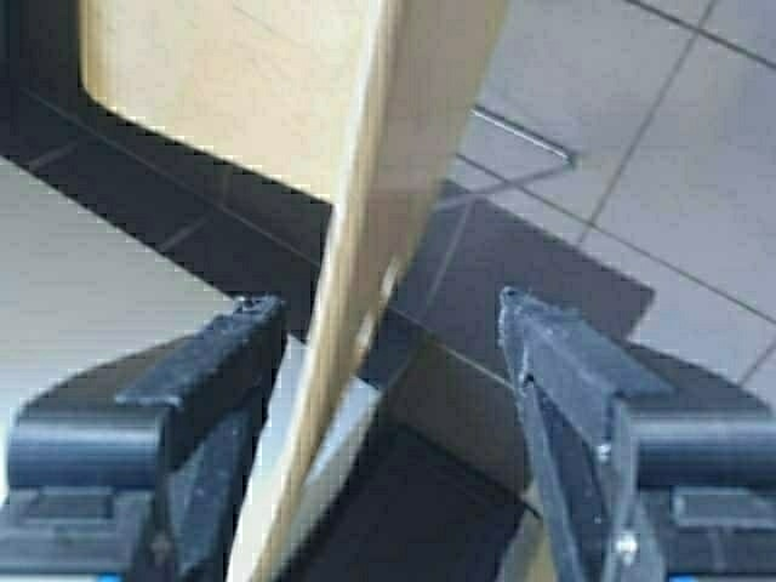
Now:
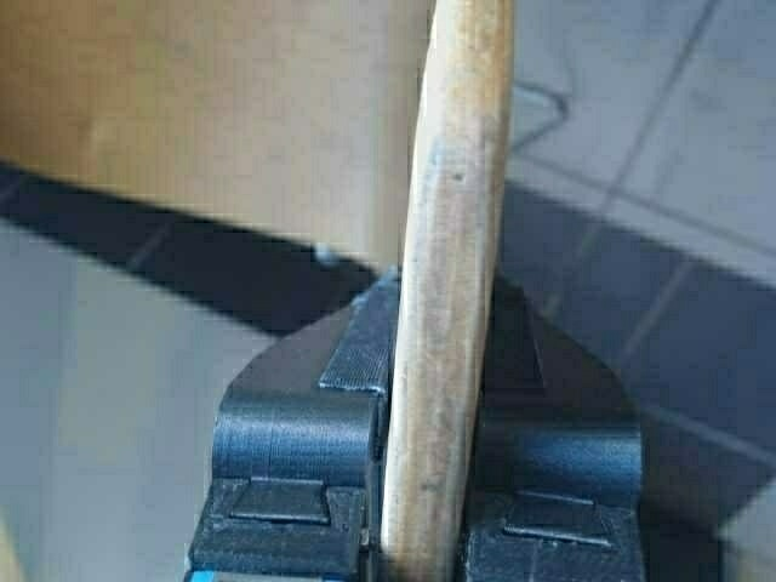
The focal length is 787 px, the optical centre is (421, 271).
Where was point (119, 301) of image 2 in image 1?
[181, 294]
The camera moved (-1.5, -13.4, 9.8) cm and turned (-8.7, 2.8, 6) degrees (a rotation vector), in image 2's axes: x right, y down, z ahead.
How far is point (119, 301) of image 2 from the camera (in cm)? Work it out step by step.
Match in image 1: (181, 294)
Lens distortion: small
Corrected for the turn = (181, 294) rotated by (8.7, -2.8, -6) degrees = (135, 201)
Shift in y = 201 - 301 = -100 px
Pixels from centre = 201 - 271 = -70 px
Depth = (focal length * move down - pixels from centre * move ahead) / shift = (787 * (-13.4) - (-70) * 9.8) / (-100) = (-10545.8 - (-686)) / (-100) = -9859.8 / (-100) = 98.6 cm
